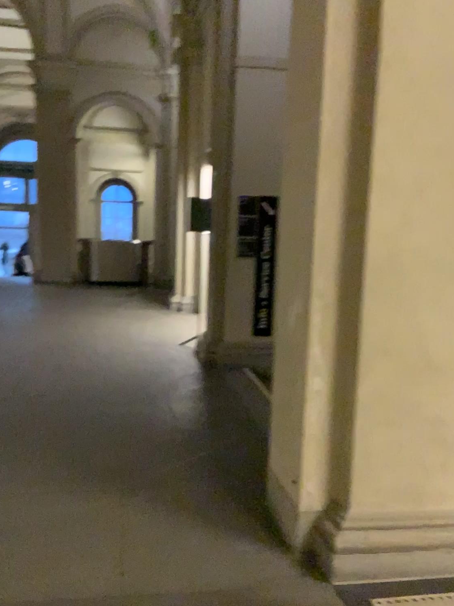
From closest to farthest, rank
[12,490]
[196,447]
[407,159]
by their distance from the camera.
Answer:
[407,159] → [12,490] → [196,447]

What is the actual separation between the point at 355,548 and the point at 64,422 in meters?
2.63

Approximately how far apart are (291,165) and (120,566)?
6.61ft

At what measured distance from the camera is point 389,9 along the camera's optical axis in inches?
105

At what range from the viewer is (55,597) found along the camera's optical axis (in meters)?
2.64

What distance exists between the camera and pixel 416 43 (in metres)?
2.71

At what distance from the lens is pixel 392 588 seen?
9.21 ft

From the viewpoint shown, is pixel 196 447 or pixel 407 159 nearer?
pixel 407 159

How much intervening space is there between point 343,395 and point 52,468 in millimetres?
1948

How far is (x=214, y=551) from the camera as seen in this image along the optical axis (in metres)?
3.07

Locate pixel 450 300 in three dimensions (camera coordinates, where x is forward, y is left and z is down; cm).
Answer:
(288, -98, -1)

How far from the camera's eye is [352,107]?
285 centimetres

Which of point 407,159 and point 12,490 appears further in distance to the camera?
point 12,490

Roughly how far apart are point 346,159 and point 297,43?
2.16 feet

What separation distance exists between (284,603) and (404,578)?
583mm

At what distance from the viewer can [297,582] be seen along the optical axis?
2831mm

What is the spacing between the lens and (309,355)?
3.03 m

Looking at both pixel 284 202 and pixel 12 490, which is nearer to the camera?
pixel 284 202

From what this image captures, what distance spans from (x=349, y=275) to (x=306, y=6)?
4.13 feet

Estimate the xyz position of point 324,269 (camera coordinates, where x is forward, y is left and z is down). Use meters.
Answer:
(2.96, -0.44, -0.15)

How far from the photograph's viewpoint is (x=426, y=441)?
2.95 meters

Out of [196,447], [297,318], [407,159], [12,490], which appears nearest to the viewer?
[407,159]

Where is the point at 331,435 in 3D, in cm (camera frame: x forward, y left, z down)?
(307, -49, 62)
